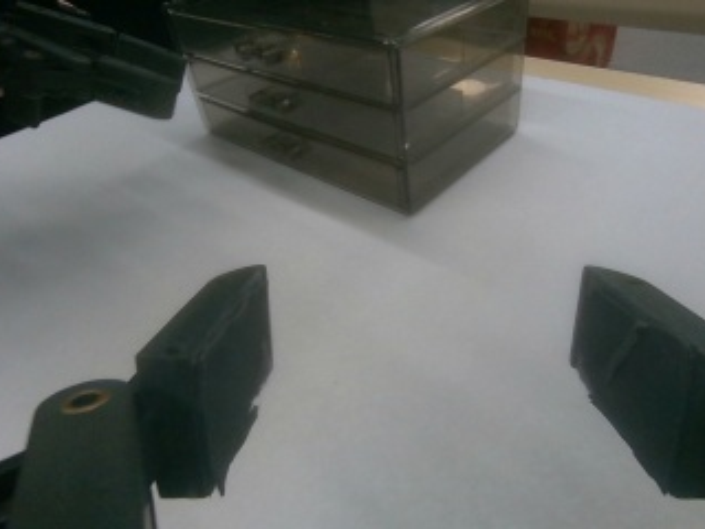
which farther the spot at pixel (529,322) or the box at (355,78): The box at (355,78).
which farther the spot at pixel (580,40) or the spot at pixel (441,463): The spot at pixel (580,40).
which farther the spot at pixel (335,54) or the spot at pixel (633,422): The spot at pixel (335,54).
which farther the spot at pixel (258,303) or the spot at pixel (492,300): The spot at pixel (492,300).
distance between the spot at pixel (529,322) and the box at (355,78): 161 millimeters.
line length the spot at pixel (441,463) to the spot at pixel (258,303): 127 millimeters.
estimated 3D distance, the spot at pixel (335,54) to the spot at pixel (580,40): 1946 millimeters.
